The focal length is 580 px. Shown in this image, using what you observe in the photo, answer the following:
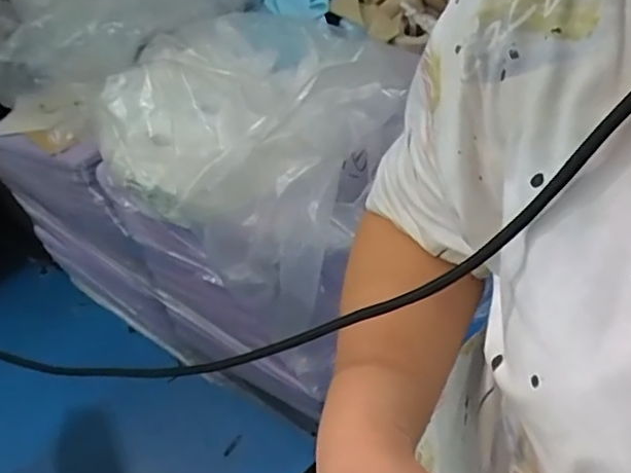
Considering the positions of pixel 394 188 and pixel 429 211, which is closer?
pixel 429 211

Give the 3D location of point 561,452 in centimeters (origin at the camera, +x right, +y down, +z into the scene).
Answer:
(9.7, 8.5, 22.5)

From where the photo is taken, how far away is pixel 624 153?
0.20 meters

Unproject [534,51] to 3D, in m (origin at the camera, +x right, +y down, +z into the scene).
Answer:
(0.086, -0.072, 0.221)

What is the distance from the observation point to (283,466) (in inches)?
40.22

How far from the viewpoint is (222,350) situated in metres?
1.01

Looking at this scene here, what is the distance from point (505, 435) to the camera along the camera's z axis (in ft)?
1.12

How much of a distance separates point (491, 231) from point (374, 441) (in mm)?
117

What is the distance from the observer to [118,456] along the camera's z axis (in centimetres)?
107.8

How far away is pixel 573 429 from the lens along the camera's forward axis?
0.705 feet

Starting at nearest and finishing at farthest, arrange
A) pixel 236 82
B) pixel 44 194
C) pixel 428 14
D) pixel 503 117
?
pixel 503 117 → pixel 236 82 → pixel 428 14 → pixel 44 194

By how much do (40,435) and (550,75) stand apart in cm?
115.6

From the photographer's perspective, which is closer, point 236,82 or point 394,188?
point 394,188

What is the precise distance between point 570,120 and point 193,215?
1.731ft

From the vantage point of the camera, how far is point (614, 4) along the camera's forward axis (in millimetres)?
196

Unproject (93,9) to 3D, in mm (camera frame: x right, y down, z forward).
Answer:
(-331, -339, 870)

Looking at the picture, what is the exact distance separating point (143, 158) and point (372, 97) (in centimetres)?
29.1

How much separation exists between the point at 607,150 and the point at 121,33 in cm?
76.2

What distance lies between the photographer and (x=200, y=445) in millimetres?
1063

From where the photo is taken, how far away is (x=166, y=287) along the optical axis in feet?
3.05

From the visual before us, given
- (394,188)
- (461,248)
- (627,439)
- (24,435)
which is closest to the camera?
(627,439)

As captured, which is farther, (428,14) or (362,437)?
(428,14)

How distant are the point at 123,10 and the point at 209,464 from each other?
767 millimetres
